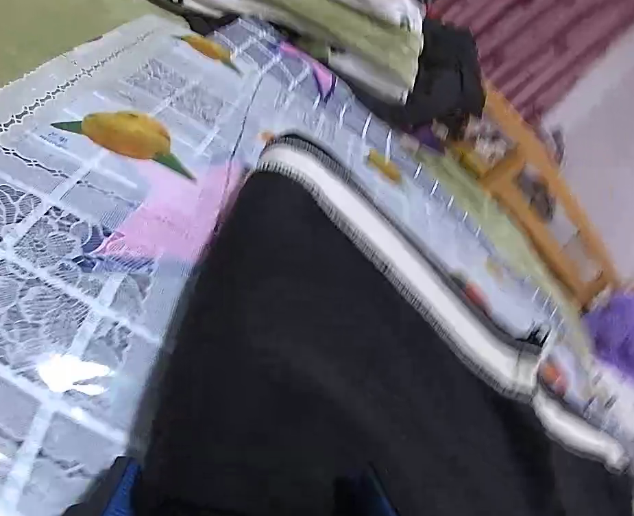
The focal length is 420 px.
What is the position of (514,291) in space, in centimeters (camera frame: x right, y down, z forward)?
(33.2, 4.0, 65.5)

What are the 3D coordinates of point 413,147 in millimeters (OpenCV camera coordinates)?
(191, -220, 798)

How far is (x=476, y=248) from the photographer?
2.027ft

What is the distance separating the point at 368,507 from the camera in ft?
0.32

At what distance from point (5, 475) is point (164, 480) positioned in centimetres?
4.3

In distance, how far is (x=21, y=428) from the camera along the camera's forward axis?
0.276ft

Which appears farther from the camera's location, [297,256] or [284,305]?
[297,256]

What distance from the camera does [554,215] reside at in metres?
2.20

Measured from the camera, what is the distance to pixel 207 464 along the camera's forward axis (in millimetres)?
101

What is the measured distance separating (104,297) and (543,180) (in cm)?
134.5

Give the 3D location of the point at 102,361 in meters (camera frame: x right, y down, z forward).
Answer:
(-0.067, 0.031, 0.117)

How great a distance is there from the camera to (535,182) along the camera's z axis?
2.16m

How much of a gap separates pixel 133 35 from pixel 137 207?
256 millimetres

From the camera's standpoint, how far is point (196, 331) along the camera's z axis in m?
0.14

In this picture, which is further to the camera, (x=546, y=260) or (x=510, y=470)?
(x=546, y=260)

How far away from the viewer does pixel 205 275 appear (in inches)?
6.25

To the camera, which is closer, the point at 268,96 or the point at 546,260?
the point at 268,96

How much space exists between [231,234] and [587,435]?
500mm

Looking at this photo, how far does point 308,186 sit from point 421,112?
0.59m

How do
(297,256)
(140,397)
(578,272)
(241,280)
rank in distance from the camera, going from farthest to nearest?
1. (578,272)
2. (297,256)
3. (241,280)
4. (140,397)

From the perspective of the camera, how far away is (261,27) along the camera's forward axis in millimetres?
563

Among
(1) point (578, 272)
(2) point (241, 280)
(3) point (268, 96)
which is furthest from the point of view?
(1) point (578, 272)

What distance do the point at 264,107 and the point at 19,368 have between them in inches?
13.95
